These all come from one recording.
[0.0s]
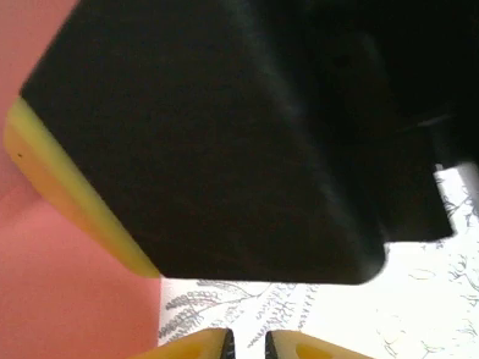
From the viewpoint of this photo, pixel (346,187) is 62 mm away.
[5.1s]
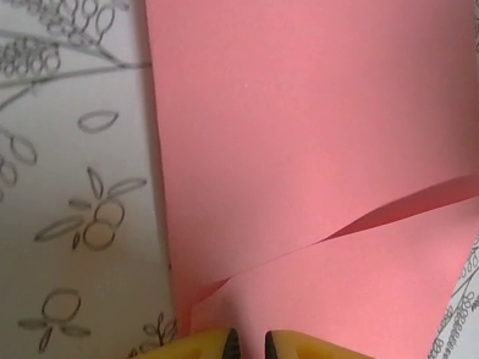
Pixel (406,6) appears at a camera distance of 116 mm.
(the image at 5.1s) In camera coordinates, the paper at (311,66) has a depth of 101 mm.
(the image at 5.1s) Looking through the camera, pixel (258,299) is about 98 mm away.
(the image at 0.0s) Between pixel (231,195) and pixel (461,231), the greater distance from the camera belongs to pixel (461,231).
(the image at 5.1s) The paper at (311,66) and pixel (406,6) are 35 mm apart.
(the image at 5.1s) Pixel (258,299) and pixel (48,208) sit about 46 mm from each other.
